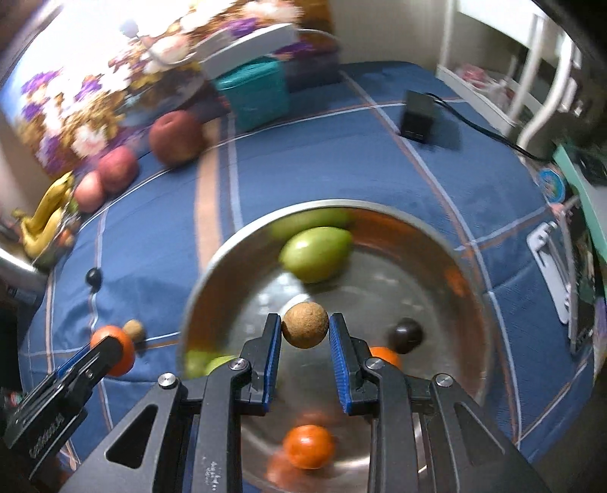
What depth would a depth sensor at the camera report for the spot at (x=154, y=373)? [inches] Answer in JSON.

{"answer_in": 7.0}

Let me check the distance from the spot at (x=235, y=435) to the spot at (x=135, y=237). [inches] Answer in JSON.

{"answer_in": 11.0}

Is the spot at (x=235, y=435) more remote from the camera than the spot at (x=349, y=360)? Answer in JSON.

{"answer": false}

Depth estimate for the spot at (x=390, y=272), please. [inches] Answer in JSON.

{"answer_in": 7.1}

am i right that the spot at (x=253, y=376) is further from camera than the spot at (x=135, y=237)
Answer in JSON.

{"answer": false}

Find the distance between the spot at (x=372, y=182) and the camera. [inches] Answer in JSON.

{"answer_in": 8.3}

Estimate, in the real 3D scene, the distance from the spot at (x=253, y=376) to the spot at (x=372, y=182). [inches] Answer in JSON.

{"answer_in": 7.8}

